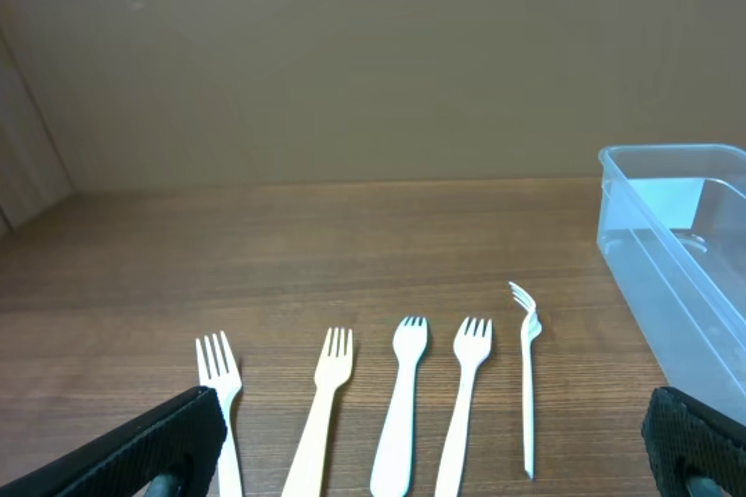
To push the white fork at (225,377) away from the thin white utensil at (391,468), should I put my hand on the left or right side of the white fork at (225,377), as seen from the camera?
right
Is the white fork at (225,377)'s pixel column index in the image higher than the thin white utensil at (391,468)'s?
no
